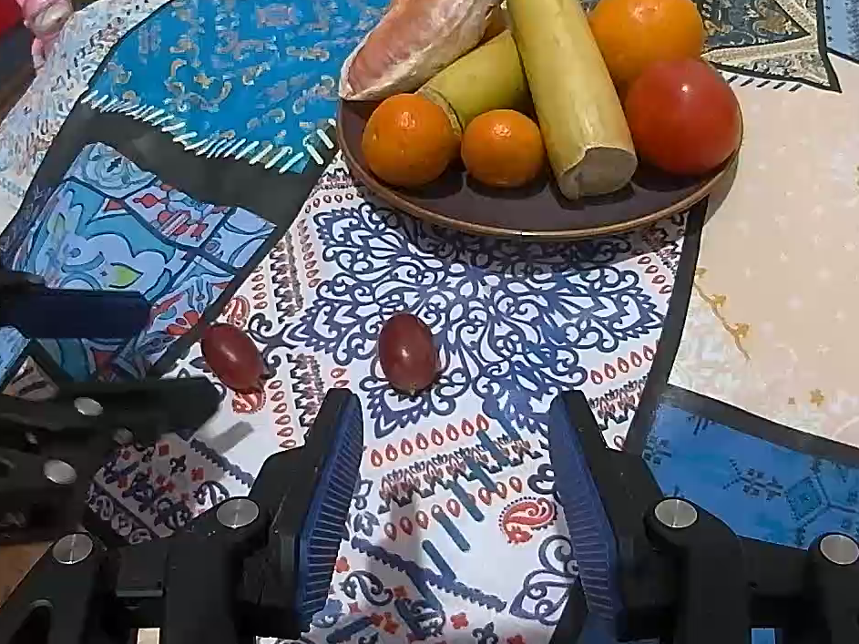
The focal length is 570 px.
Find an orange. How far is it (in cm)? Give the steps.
Location: (500, 142)
Endpoints: (461, 148), (544, 148)
Span in the image = 544 − 461 = 83 px
Actual span ≈ 3.3 cm
Distance from the camera = focal length × actual span / span in the image = 570 × 3.3 / 83 = 22.7 cm
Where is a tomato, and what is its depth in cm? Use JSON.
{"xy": [682, 113], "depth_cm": 19.6}
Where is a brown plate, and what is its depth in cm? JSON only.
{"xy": [536, 212], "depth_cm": 22.1}
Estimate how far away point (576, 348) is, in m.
0.19
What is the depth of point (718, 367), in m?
0.18
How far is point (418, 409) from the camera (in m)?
0.18
